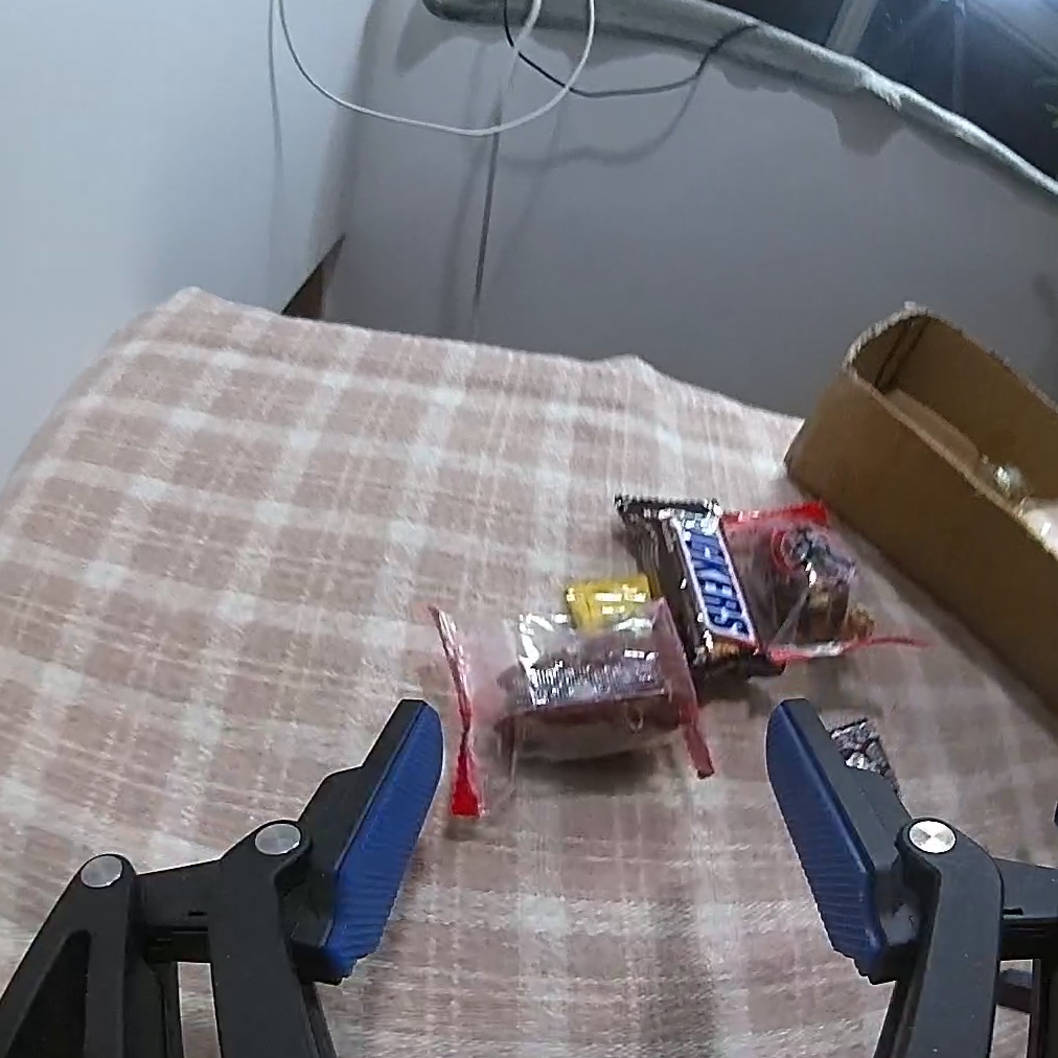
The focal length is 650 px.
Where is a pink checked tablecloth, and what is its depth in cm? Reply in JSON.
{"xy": [198, 519], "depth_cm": 18.5}
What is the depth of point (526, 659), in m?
0.16
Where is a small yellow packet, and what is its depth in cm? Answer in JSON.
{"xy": [605, 601], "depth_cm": 21.0}
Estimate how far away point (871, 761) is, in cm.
18.9
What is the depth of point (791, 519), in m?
0.23
